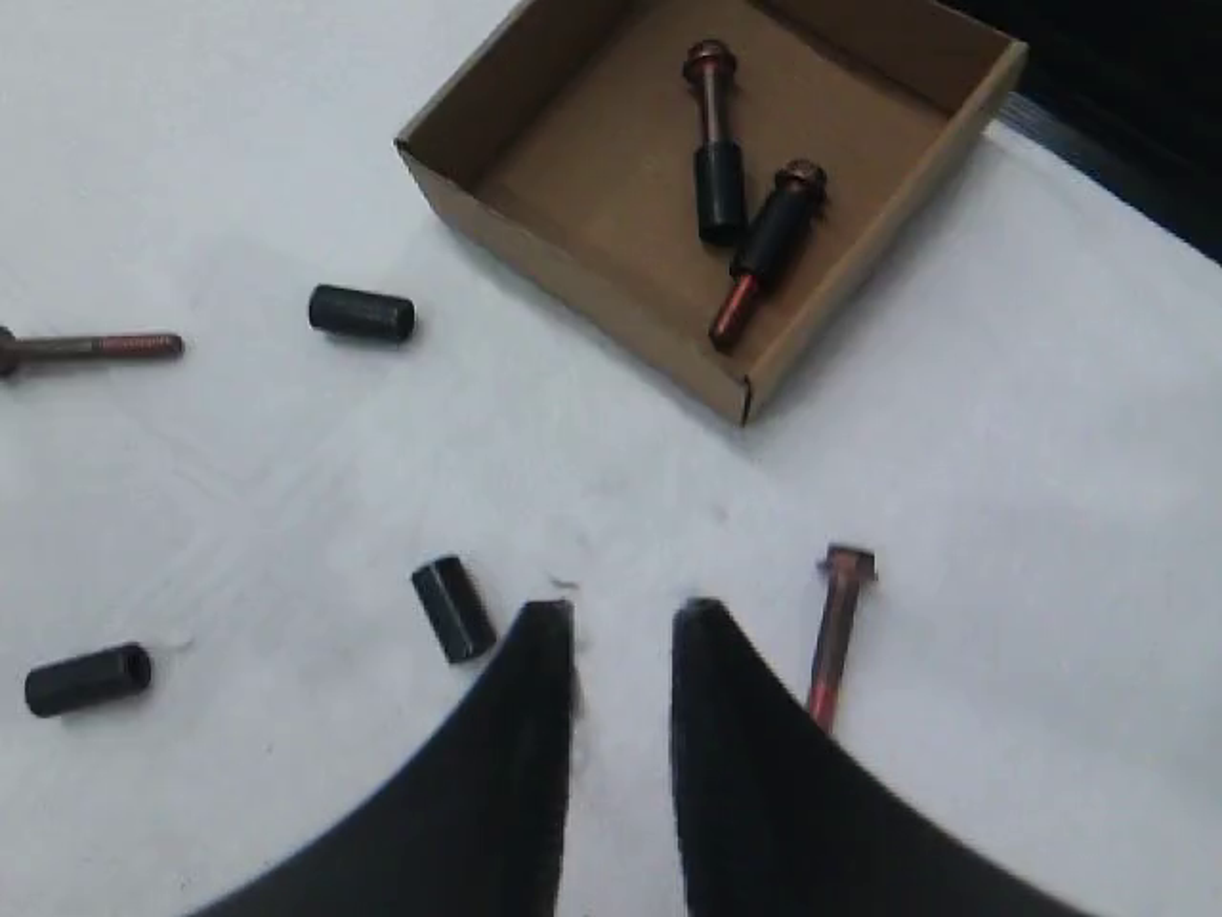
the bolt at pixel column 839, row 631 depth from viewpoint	0.29 m
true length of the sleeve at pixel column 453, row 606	0.03 m
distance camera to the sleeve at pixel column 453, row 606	0.29 m
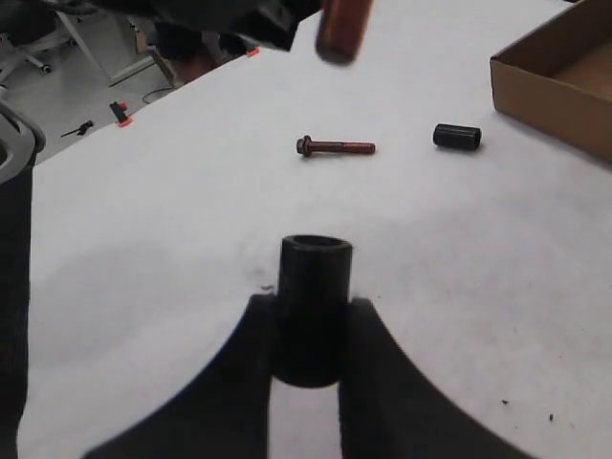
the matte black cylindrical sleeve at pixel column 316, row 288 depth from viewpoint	0.11 m
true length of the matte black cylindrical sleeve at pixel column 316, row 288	0.04 m
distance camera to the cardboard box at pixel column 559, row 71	0.39 m
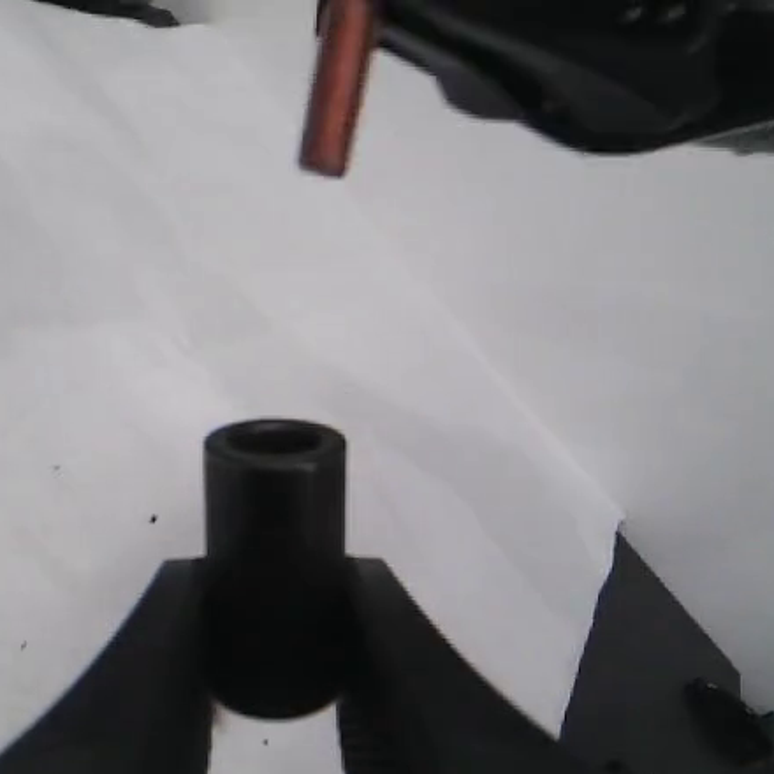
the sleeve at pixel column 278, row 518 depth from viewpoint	0.10 m
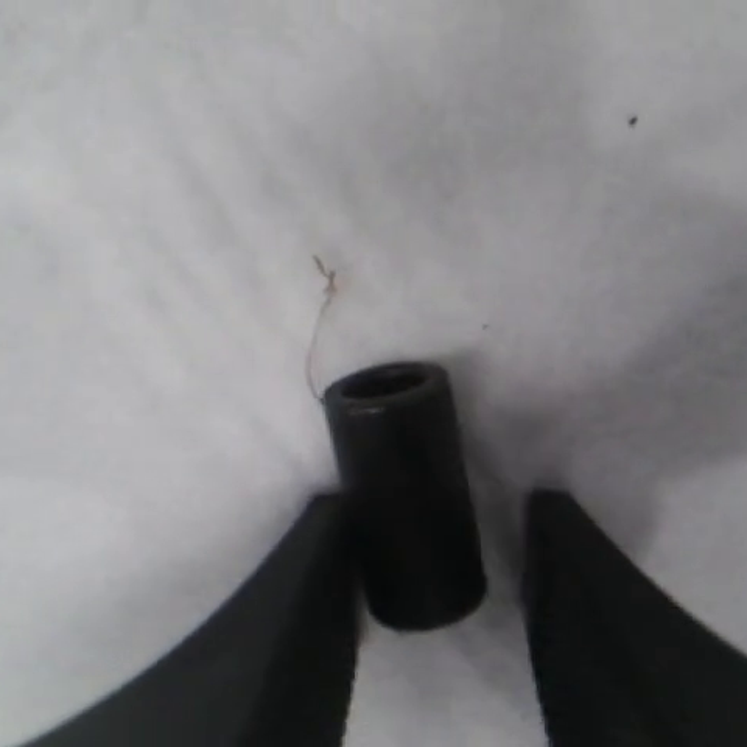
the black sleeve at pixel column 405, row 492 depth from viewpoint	0.10 m
